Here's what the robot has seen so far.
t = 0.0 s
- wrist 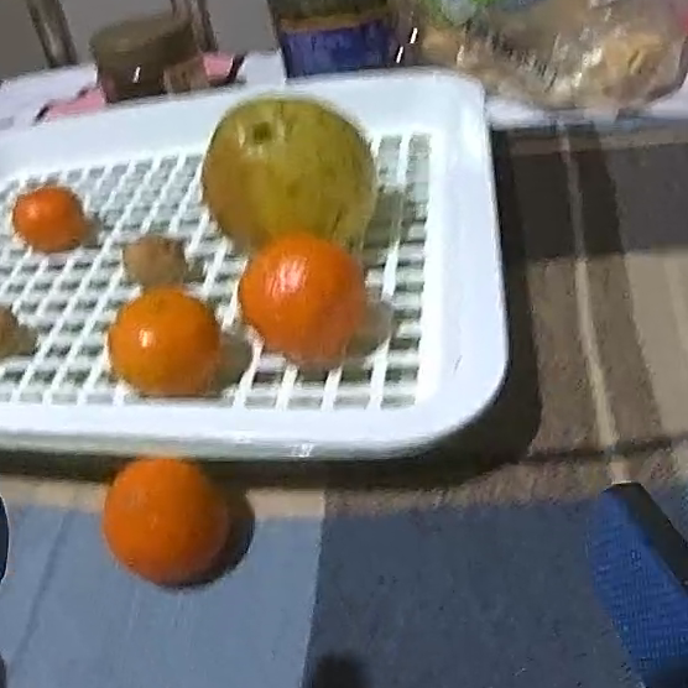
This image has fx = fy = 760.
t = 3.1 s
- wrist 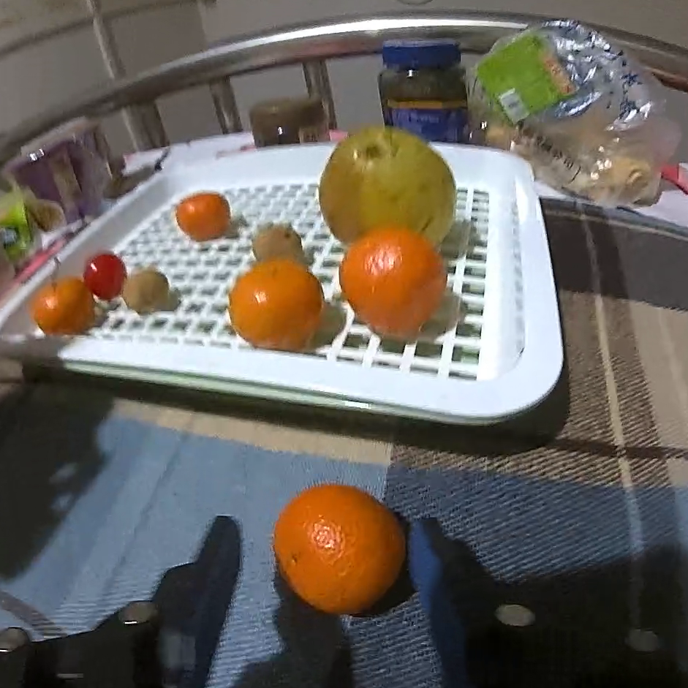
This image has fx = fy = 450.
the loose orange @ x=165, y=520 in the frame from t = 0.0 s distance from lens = 204 mm
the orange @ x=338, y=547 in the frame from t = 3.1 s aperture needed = 38 mm
